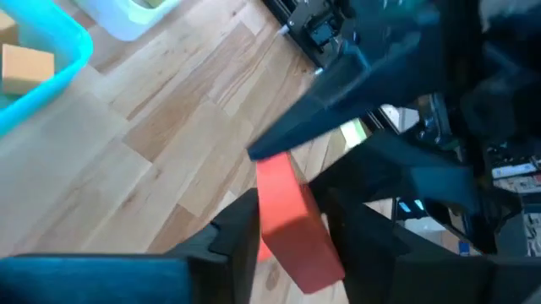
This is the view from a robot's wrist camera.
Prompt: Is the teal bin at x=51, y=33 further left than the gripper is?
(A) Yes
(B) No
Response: A

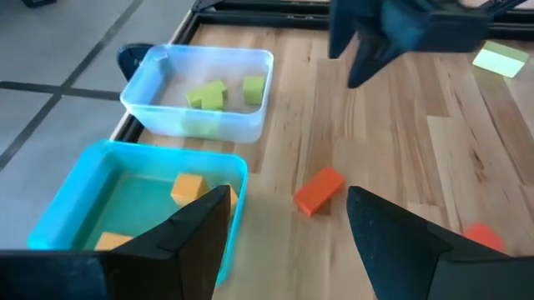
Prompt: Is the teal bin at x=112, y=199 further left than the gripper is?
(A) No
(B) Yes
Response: B

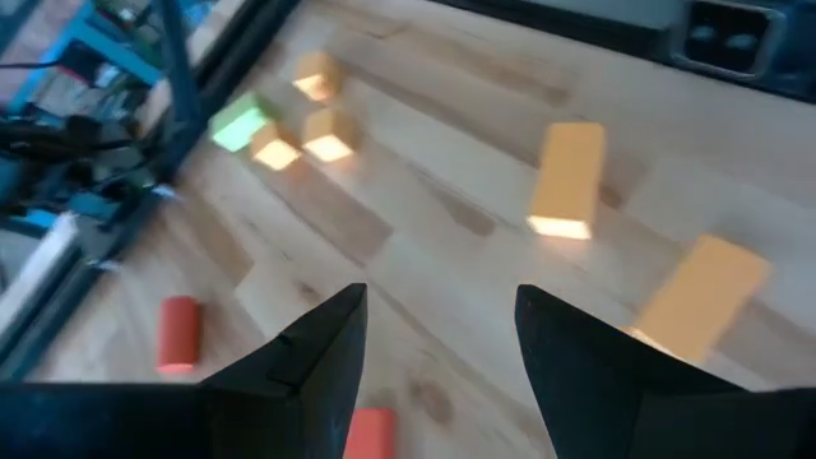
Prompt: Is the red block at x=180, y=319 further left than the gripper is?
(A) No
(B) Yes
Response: B

